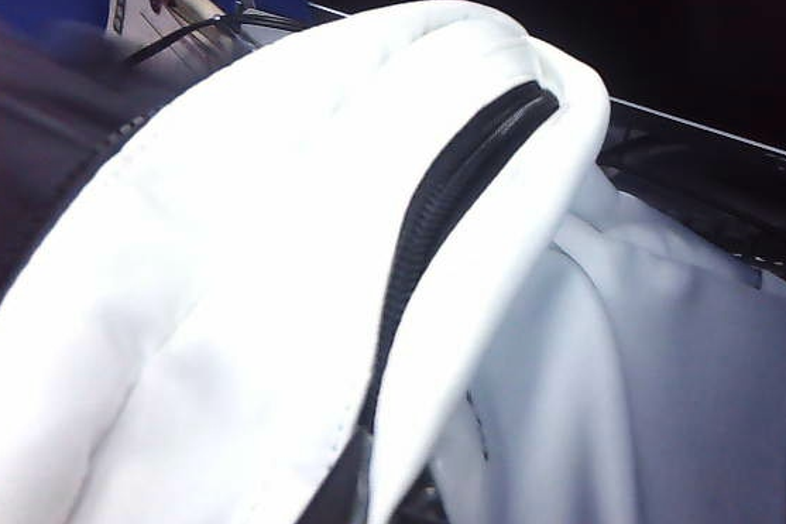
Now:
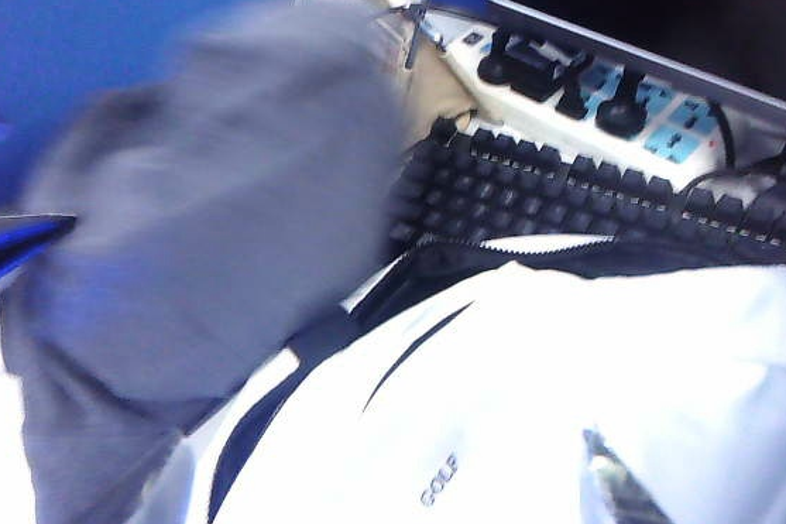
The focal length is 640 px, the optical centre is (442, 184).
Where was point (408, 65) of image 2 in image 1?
hidden
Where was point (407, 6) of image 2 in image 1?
[217, 17]
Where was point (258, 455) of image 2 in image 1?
out of view
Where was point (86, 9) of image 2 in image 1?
out of view
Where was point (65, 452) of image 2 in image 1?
out of view
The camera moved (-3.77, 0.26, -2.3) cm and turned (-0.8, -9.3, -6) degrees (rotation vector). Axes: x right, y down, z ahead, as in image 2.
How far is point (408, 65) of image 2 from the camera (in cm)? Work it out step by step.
Same point in image 1: hidden, so can't triangulate
Depth by eye ≈ 49.3 cm
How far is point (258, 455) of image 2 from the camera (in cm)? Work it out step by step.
Same point in image 1: out of view, so can't triangulate
Depth by eye ≈ 32.2 cm
